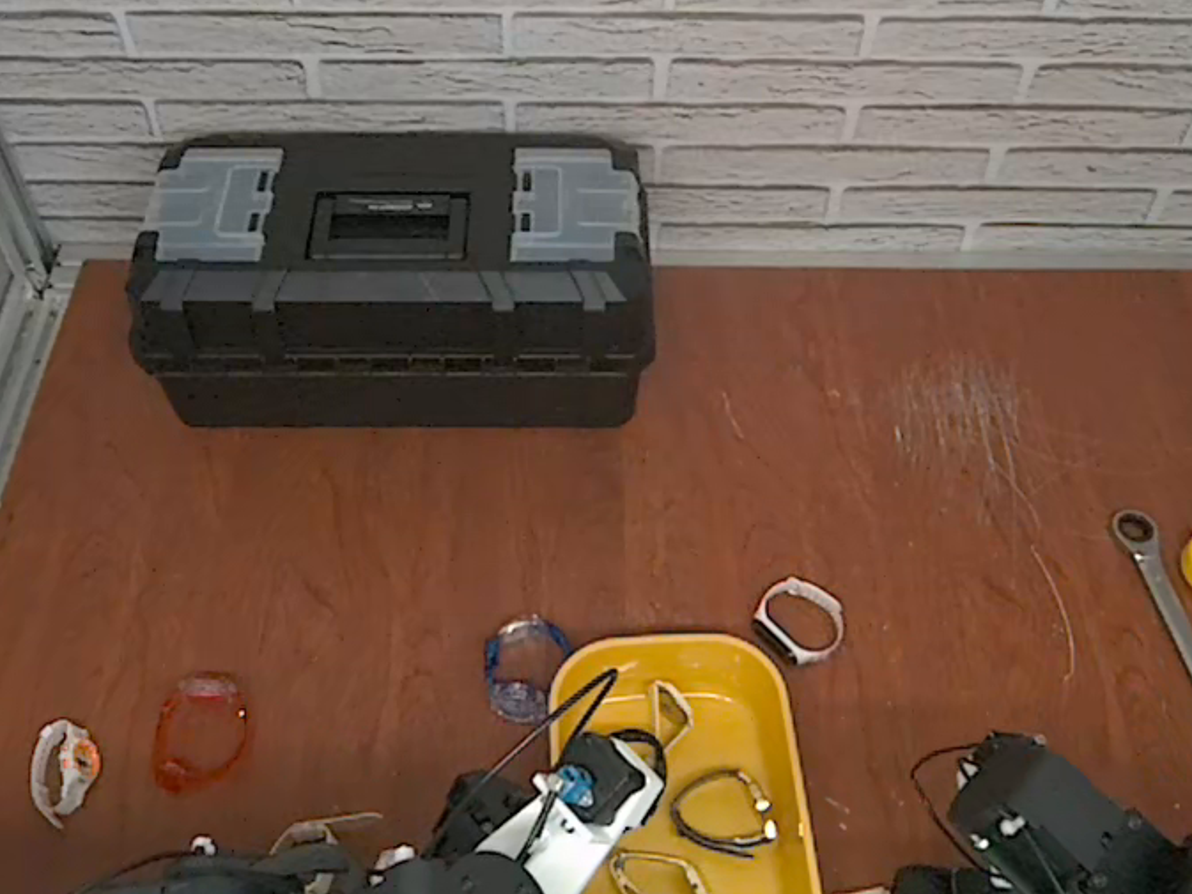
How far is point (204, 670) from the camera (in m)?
0.962
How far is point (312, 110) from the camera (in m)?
1.144
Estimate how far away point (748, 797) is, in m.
0.869
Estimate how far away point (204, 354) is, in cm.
101.2
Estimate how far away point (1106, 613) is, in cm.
100.1
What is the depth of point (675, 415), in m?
1.121
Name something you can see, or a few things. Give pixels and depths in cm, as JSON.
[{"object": "black plastic toolbox", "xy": [282, 282], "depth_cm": 97.8}, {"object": "silver ratchet wrench", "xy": [1136, 530], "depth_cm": 104.0}]
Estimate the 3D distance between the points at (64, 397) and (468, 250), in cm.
41.3
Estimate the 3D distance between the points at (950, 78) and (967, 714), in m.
0.541
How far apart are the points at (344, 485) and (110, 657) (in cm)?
22.2
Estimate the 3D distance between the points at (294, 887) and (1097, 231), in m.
1.017
